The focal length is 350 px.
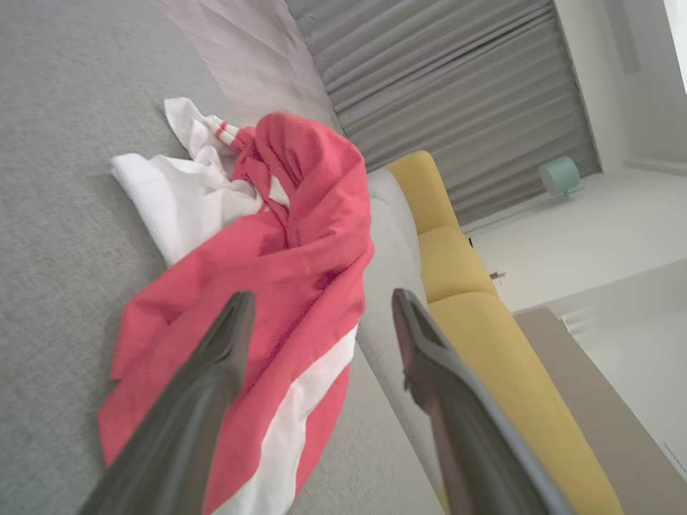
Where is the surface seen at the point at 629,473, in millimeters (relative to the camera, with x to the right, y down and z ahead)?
(821, 621, 985)

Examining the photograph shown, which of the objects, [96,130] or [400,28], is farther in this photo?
[400,28]

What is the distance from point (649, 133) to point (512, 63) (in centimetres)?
125.4

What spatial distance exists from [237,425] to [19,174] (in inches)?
5.43

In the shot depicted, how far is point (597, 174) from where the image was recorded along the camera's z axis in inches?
132.13

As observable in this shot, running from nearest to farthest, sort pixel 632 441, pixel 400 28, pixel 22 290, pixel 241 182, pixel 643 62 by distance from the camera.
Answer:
pixel 22 290, pixel 241 182, pixel 632 441, pixel 643 62, pixel 400 28

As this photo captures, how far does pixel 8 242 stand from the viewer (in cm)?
11.8

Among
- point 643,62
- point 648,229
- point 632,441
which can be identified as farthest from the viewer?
point 643,62

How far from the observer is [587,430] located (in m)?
1.164

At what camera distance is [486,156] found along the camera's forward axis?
347.5 cm

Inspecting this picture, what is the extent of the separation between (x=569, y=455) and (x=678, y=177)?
2.783 m

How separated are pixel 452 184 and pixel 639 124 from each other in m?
1.550

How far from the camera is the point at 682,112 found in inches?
100.27

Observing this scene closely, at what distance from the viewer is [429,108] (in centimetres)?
340.4

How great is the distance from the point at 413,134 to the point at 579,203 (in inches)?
60.82

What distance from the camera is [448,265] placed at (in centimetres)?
205.9

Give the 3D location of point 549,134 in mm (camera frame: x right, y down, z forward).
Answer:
(1894, -1135, 3351)

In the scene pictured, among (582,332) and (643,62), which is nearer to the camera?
(582,332)

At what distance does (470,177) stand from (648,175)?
4.459ft

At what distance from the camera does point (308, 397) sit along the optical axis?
7.94 inches

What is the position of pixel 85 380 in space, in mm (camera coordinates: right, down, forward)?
(-99, 47, 124)

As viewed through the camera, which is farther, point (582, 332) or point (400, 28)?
point (400, 28)

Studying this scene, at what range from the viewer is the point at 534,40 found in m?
3.143
